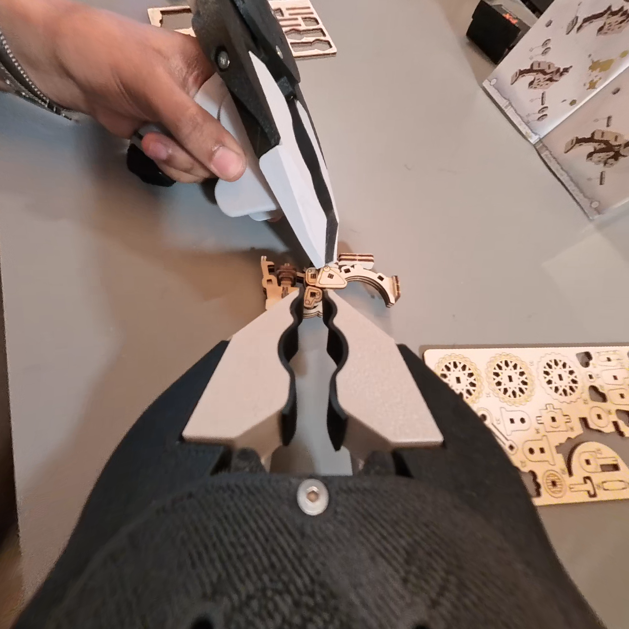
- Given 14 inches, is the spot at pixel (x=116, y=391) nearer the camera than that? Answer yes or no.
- yes
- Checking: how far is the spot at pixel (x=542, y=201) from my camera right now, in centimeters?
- 23 centimeters
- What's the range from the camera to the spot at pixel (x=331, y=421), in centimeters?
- 8 centimeters
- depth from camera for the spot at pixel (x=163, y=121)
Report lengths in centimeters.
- 14 centimeters
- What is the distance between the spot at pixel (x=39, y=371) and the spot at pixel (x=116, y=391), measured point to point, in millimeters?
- 45 millimeters
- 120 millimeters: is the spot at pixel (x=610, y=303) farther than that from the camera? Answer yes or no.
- yes
